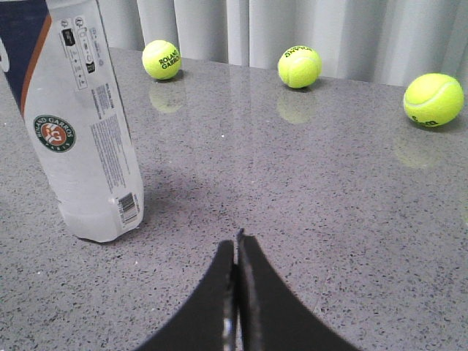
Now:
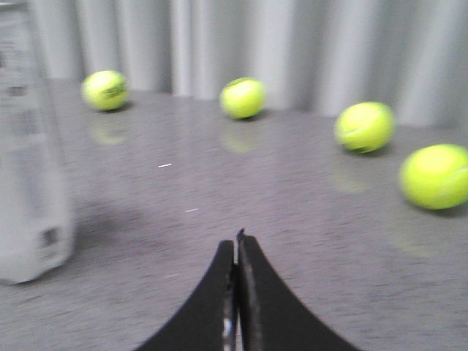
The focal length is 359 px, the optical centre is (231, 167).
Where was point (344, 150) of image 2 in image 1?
[410, 123]
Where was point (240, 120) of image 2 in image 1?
[296, 90]
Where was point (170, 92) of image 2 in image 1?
[222, 61]
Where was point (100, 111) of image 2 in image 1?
[156, 80]
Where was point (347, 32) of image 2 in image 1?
out of view
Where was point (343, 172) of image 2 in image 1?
[409, 148]
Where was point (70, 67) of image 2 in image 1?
[124, 36]
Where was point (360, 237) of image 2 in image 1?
[430, 216]
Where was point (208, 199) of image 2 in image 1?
[268, 171]
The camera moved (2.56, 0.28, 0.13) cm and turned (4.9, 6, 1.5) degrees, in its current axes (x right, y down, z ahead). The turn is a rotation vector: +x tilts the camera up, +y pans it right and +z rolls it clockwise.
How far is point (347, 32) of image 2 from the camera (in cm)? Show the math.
Same point in image 1: out of view, so can't triangulate
Depth by eye ≈ 58.1 cm
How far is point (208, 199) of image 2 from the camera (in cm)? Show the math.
Same point in image 1: (268, 171)
Lens distortion: small
With the camera's turn undone = (268, 171) rotated by (-4.9, -6, -1.5) degrees = (231, 201)
Parallax in x = 231 − 208 = 23 px
Pixels from centre = 231 − 231 = 0 px
Depth = (focal length × move right − pixels from centre × move ahead) ÷ parallax = (359 × 2.56 − 0 × 0.13) ÷ 23 = (919.04 − 0) ÷ 23 = 919.04 ÷ 23 = 40.0 cm
